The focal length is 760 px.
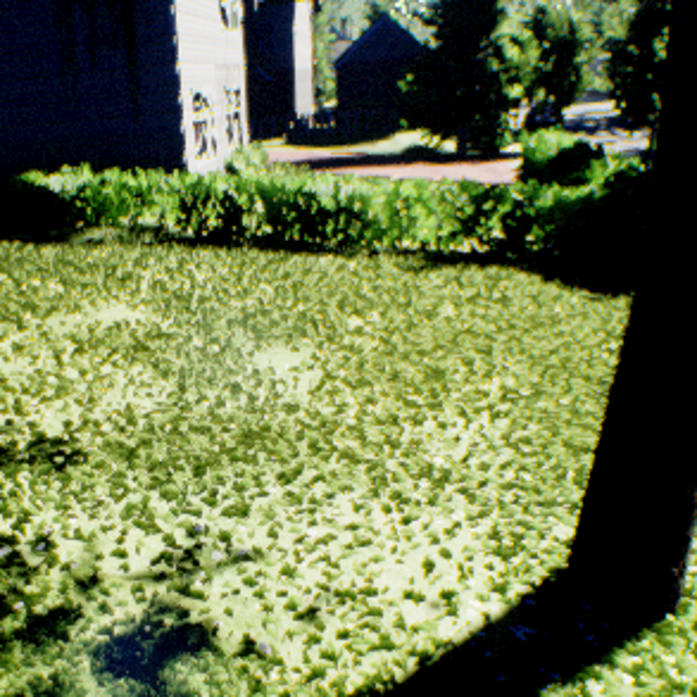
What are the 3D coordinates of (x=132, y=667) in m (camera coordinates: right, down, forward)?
(-1.40, 2.08, 4.58)

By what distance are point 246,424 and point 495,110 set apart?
37126mm

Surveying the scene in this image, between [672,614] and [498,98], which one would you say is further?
[498,98]

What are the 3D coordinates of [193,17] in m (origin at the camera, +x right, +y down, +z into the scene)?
(-4.63, -9.22, 23.36)

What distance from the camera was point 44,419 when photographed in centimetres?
813

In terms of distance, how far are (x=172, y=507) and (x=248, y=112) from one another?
4475 centimetres

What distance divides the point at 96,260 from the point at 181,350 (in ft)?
21.6

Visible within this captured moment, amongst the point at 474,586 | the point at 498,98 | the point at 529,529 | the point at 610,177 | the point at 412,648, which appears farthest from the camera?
the point at 498,98

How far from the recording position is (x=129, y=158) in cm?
2237

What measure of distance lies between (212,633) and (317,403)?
4.84 meters

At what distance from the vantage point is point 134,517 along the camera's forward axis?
21.4ft

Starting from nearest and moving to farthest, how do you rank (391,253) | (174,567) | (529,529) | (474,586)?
(174,567) < (474,586) < (529,529) < (391,253)

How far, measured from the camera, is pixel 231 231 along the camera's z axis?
61.5 ft

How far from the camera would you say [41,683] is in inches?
169

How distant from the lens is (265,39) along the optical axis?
48251 mm

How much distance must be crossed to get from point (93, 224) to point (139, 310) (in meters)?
7.26

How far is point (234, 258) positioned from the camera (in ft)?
56.4

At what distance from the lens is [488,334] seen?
520 inches

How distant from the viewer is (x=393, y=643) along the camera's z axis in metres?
5.35

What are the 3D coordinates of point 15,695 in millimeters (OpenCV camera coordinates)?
(-2042, 2134, 4145)

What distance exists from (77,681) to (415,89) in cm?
4286

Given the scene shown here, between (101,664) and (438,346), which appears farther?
(438,346)

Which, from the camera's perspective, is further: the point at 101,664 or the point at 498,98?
the point at 498,98
